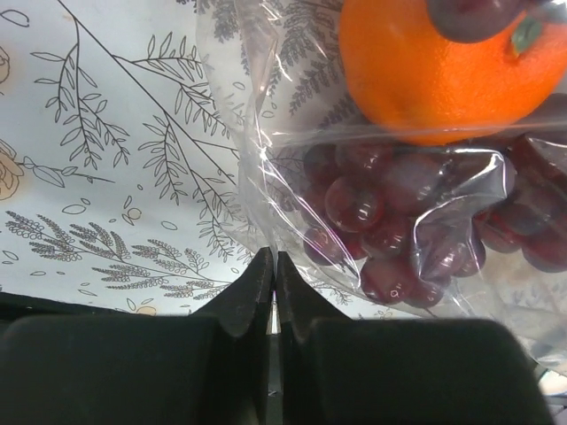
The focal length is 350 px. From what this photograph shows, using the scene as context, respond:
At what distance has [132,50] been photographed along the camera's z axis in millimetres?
117

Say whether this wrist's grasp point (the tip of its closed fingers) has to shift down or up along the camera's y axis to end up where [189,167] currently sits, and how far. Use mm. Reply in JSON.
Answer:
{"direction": "up", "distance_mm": 38}

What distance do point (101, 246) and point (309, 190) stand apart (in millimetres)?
99

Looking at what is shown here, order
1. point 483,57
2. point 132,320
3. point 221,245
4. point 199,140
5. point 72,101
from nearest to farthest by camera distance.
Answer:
point 132,320 → point 483,57 → point 72,101 → point 199,140 → point 221,245

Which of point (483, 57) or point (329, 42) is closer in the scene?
point (483, 57)

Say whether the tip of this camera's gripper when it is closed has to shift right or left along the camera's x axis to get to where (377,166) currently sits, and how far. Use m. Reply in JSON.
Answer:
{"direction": "right", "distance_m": 0.041}

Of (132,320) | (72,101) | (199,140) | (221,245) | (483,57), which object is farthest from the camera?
(221,245)

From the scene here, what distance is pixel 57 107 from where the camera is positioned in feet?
0.396

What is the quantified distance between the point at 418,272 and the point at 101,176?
0.135 meters

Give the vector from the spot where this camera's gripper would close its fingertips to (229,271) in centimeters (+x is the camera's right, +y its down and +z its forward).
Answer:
(-2.4, 1.3, 4.2)

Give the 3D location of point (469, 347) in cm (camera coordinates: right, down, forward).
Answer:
(1.8, 1.2, 3.2)

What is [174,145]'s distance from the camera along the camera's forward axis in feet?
0.462

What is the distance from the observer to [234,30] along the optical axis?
0.122 meters

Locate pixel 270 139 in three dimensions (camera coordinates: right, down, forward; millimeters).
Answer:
(-3, -33, 150)

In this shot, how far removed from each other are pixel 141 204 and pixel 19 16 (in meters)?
0.076

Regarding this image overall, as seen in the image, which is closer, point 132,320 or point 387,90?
point 132,320

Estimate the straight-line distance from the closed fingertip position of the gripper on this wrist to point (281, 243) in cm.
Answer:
3.3

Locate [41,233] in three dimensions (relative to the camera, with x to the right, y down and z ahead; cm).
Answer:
(-10.1, 0.8, 14.7)

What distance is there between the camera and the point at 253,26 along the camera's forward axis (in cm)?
12.3

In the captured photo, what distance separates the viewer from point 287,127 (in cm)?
14.9

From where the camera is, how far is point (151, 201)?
0.501ft

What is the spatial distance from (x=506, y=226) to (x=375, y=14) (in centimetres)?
10.2

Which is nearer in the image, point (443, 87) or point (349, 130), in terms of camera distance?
point (443, 87)

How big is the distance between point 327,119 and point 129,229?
0.101 metres

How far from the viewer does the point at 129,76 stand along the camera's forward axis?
0.121m

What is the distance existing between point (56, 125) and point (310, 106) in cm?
9.8

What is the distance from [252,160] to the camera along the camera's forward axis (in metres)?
0.154
